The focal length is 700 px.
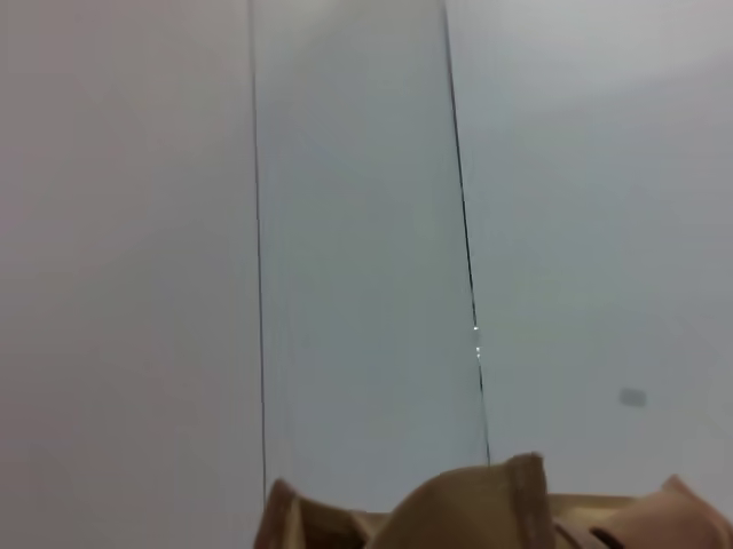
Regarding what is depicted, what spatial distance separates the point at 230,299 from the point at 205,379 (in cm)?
8.3

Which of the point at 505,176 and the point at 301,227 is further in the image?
the point at 505,176

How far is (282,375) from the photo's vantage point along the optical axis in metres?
0.726

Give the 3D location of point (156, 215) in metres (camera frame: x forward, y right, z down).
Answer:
(0.623, -0.180, -0.055)

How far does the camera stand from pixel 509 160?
1039 millimetres

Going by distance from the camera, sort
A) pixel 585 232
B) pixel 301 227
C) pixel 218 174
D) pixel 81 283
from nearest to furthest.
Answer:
pixel 81 283 → pixel 218 174 → pixel 301 227 → pixel 585 232

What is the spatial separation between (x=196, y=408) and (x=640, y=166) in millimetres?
649

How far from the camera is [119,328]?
0.574 metres

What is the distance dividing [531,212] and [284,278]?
0.423 m

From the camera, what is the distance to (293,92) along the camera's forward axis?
83.6cm

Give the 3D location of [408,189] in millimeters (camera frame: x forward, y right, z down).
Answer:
(984, 69, -125)

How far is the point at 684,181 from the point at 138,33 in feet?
2.174

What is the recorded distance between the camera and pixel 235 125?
72.0cm

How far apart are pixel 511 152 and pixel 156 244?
606 millimetres

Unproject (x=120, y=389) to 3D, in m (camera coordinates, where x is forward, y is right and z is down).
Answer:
(0.564, -0.191, 0.090)

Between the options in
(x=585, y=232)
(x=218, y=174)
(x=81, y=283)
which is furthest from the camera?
(x=585, y=232)

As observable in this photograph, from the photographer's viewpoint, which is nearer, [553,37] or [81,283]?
[81,283]

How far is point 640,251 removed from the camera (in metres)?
0.905

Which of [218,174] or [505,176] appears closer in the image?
[218,174]

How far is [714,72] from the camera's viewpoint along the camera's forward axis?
879 millimetres

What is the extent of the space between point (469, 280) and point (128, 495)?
63.4 centimetres

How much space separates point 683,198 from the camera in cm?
88.2

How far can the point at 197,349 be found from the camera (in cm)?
62.8
